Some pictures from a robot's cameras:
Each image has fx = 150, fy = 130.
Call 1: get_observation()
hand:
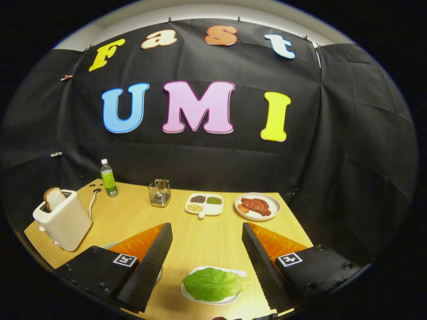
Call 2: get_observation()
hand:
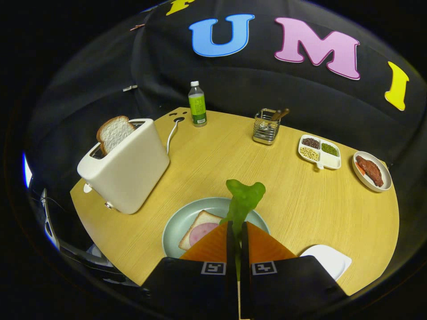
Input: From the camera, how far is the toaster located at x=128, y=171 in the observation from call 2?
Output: approx. 27cm
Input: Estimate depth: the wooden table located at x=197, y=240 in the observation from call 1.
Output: approx. 40cm
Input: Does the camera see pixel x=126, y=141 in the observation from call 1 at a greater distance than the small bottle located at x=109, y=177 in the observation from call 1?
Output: yes
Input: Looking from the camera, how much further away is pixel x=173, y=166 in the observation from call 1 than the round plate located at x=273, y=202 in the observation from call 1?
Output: approx. 18cm
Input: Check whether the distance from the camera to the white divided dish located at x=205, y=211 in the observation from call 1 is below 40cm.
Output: no
